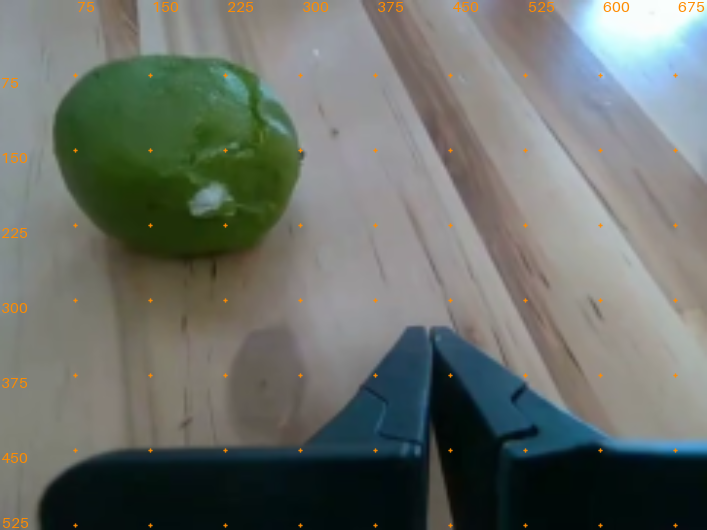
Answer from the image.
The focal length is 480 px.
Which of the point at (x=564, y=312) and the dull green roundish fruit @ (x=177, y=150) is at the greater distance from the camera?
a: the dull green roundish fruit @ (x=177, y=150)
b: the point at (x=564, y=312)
b
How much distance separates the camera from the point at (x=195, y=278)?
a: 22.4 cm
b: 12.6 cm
b
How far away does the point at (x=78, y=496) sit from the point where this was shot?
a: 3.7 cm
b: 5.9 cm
a
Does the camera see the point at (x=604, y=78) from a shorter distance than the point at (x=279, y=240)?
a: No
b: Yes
a
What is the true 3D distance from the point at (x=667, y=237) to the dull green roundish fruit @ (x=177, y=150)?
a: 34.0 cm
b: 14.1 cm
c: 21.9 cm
b
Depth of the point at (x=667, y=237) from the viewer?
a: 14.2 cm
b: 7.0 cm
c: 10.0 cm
a
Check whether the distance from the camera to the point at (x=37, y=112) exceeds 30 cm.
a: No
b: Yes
a
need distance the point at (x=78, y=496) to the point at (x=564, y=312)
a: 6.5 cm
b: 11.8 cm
b
